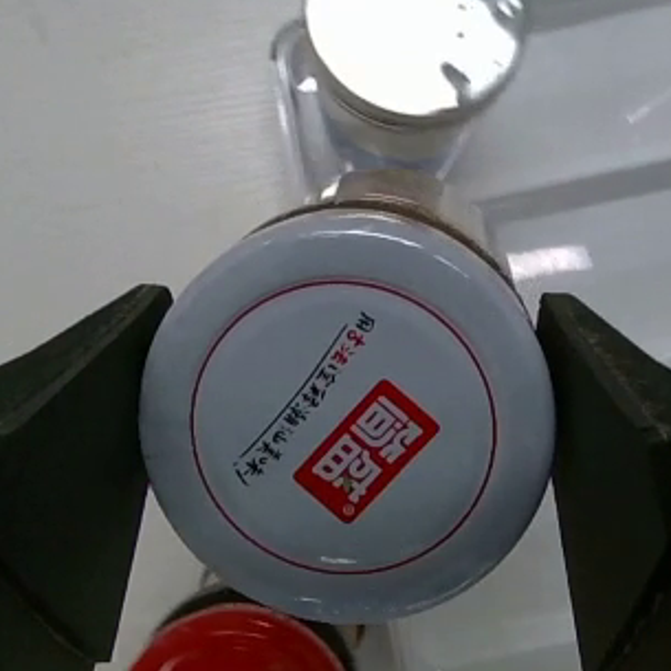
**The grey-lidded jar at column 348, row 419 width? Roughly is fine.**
About 6 centimeters.

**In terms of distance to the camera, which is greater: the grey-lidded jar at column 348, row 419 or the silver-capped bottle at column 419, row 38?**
The silver-capped bottle is further.

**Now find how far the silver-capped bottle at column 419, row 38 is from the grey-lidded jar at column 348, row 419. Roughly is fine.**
That's roughly 12 centimeters.

